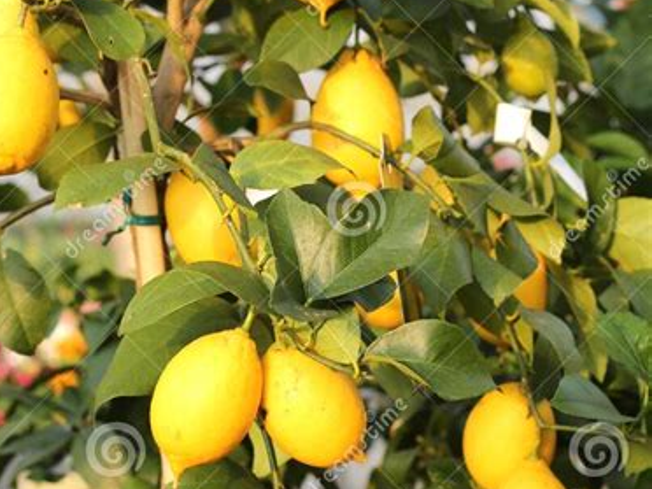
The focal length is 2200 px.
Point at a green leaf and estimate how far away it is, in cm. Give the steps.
Pixel: (190, 291)
Endpoints: (127, 309), (262, 279)
Apparent size = sqrt((262 - 127)^2 + (309 - 279)^2) = 138 px
Real size: about 6.7 cm
Depth = focal length * real size / apparent size = 2200 * 6.7 / 138 = 106.8 cm
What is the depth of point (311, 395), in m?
1.072
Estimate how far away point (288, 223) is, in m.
1.073
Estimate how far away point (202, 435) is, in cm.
106.0
